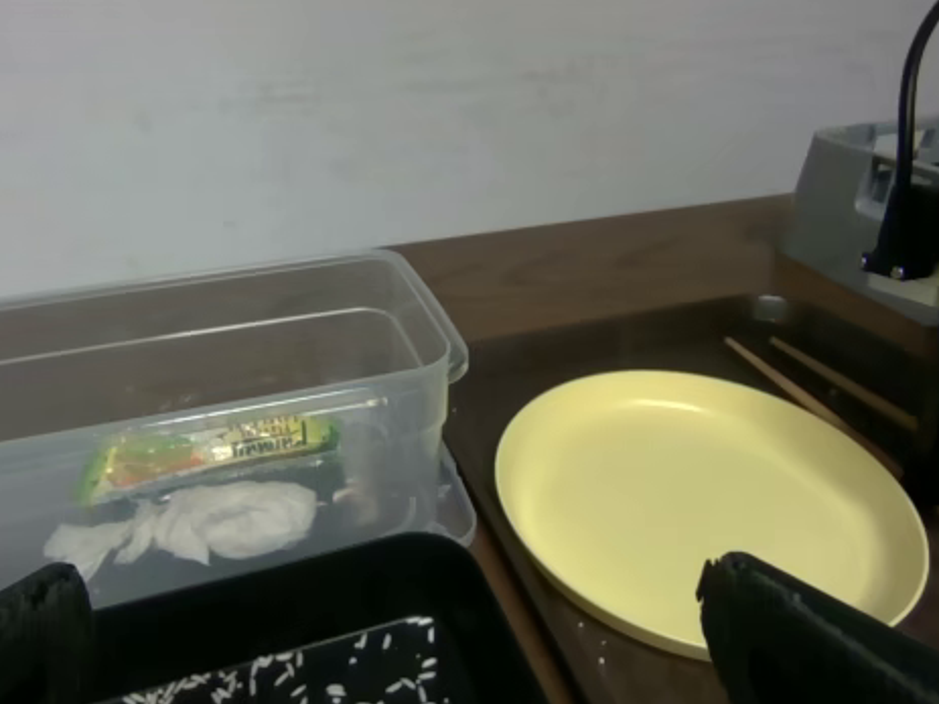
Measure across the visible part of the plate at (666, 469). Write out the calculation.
Physical size ≈ 17.6 cm
Edges: (521, 541), (888, 473)
Apparent size = √((888 − 521)² + (541 − 473)²) = 373 px
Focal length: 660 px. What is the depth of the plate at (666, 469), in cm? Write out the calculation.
Depth = focal length × physical size / apparent size = 660 × 17.6 / 373 = 31.1 cm
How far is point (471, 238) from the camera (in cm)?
62.8
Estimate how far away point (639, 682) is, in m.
0.25
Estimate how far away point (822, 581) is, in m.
0.28
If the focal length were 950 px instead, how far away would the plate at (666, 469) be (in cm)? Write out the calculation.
Depth = focal length × physical size / apparent size = 950 × 17.6 / 373 = 44.8 cm
